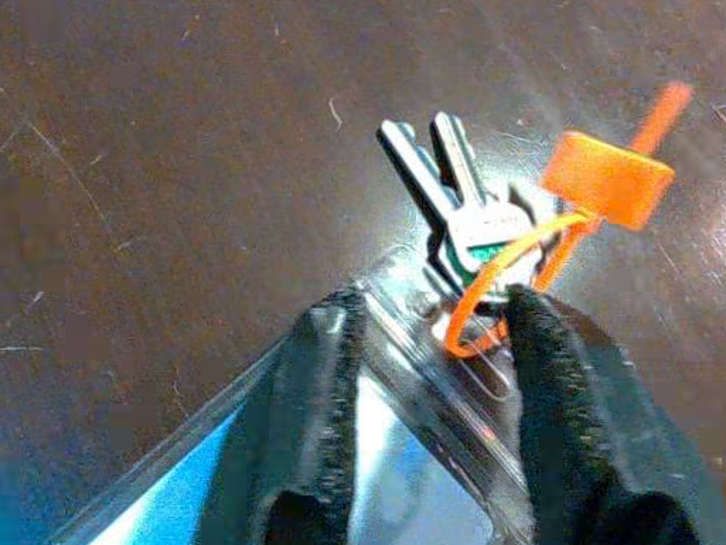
What's the depth of pixel [238, 200] in this frame? Tell me briefly.
=> The picture puts pixel [238, 200] at a depth of 13.4 cm.
What's the range from the camera to pixel [188, 418]? Tell me briefly.
=> From the lens, pixel [188, 418] is about 11.8 cm away.
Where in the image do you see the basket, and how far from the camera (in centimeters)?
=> This photo doesn't show any basket.
Where in the image can you see an orange tag?
=> [607, 176]
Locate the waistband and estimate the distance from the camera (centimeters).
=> I can't find the waistband in this picture.
